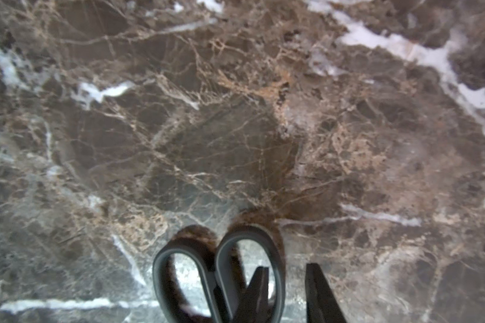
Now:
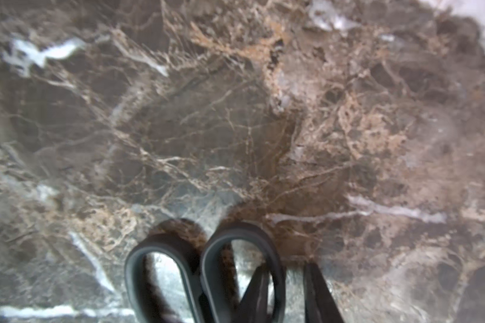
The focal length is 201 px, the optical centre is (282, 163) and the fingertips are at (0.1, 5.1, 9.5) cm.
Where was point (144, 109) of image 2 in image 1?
[179, 135]
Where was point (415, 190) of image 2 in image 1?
[395, 199]
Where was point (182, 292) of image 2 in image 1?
[200, 286]
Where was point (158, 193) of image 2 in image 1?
[187, 202]
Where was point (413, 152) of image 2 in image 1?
[392, 169]
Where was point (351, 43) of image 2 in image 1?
[341, 85]
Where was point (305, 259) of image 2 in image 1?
[307, 257]
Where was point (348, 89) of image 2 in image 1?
[339, 120]
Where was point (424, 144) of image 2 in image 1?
[401, 162]
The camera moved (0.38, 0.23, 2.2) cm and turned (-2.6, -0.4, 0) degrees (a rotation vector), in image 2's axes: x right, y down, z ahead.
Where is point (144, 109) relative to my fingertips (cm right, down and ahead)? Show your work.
Match in image 1: (179, 135)
Lens distortion: small
Without the rotation = (179, 135) rotated by (2.6, 0.4, 0) degrees = (180, 126)
Shift in x = 180 − 144 = 36 px
Pixels from centre = 180 − 282 = -102 px
Depth = (focal length × move right − pixels from centre × move ahead) ÷ shift = (201 × 0.38 − (-102) × 2.2) ÷ 36 = (76.38 − (-224.4)) ÷ 36 = 300.78 ÷ 36 = 8.4 cm
Right of the camera = (x − centre x) × depth ÷ focal length = (144 − 282) × 8.4 ÷ 201 = -5.8 cm
Down from the camera = (y − centre y) × depth ÷ focal length = (109 − 163) × 8.4 ÷ 201 = -2.3 cm
Offset = (right, down, depth) − fingertips = (-5.8, -2.3, 8.4) − (0.1, 5.1, 9.5) = (-5.9, -7.4, -1.1) cm
If I closed now, would that point be between the fingertips? no
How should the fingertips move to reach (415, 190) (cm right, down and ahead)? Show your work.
Match in image 1: (395, 199)
Lens distortion: small
Without the rotation = (395, 199) rotated by (2.6, 0.4, 0) degrees = (396, 190)
Shift in x = 396 − 415 = -19 px
Pixels from centre = 396 − 282 = 114 px
Depth = (focal length × move right − pixels from centre × move ahead) ÷ shift = (201 × 0.38 − 114 × 2.2) ÷ (-19) = (76.38 − 250.8) ÷ (-19) = -174.42 ÷ (-19) = 9.2 cm
Right of the camera = (x − centre x) × depth ÷ focal length = (415 − 282) × 9.2 ÷ 201 = 6.1 cm
Down from the camera = (y − centre y) × depth ÷ focal length = (190 − 163) × 9.2 ÷ 201 = 1.2 cm
Offset = (right, down, depth) − fingertips = (6.1, 1.2, 9.2) − (0.1, 5.1, 9.5) = (6.0, -3.9, -0.3) cm
If I closed now, would that point be between the fingertips? no
